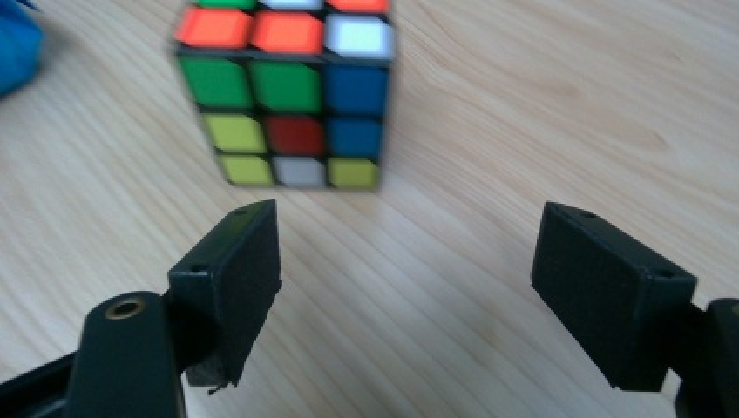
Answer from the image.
please estimate depth for the spot at (593, 276)
I need it in millimetres. No need to be exact.
Roughly 72 millimeters
Distance, the spot at (413, 354) to the spot at (487, 267)? I need it in millimetres. No need to be exact.
Roughly 38 millimeters
Say which is more distant from the camera: the spot at (408, 141) or the spot at (448, 281).
The spot at (408, 141)
